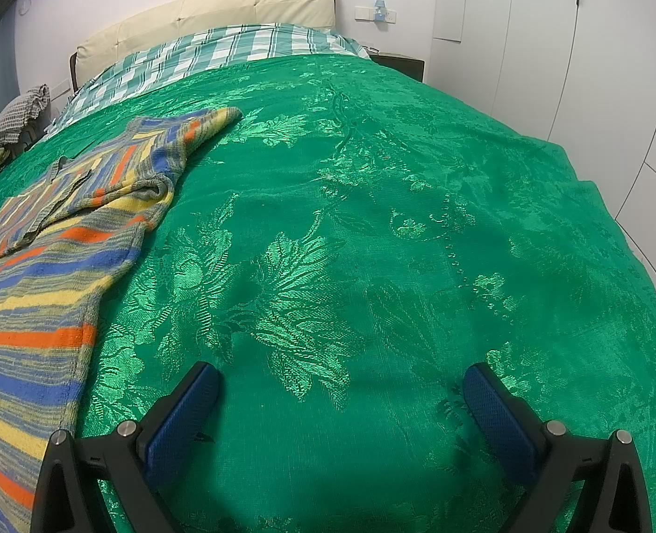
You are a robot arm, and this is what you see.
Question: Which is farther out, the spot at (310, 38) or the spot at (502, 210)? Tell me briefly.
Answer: Probably the spot at (310, 38).

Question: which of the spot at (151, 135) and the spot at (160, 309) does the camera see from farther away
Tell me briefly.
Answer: It would be the spot at (151, 135).

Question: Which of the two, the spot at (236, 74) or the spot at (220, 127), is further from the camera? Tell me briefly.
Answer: The spot at (236, 74) is farther.

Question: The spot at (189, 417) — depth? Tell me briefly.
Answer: Its depth is about 7.1 cm.

